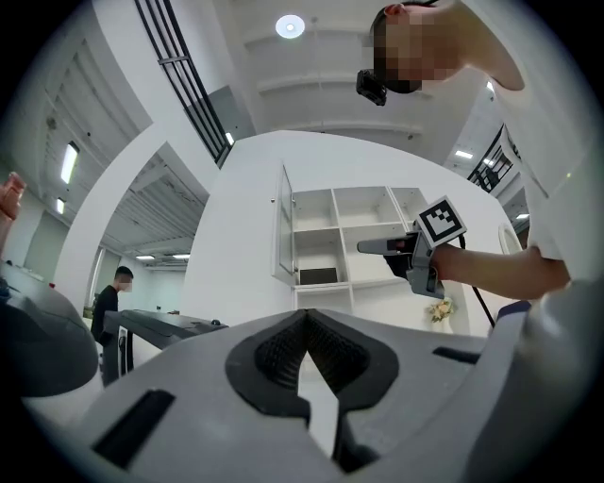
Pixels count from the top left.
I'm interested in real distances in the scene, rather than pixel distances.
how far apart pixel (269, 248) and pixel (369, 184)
1105 millimetres

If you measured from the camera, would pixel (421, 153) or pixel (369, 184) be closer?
pixel (369, 184)

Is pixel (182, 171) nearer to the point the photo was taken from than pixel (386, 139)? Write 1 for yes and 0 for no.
1

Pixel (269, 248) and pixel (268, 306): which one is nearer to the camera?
pixel (268, 306)

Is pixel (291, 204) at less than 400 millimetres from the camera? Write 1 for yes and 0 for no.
0

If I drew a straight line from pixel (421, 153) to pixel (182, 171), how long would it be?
7398 millimetres

